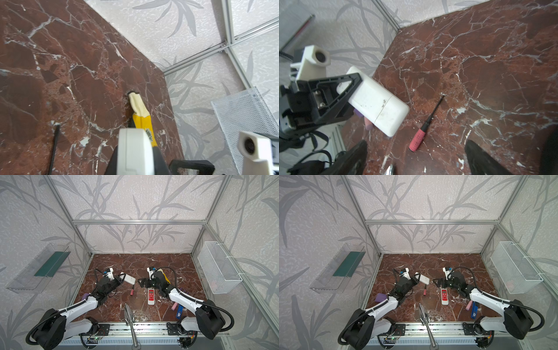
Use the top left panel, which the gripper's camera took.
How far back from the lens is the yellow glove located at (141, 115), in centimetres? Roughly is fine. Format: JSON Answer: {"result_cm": 44}
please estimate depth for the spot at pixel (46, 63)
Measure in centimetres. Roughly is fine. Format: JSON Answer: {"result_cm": 27}
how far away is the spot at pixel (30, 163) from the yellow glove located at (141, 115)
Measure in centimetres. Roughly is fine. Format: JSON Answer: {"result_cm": 28}
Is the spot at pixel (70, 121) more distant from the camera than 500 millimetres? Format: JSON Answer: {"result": false}
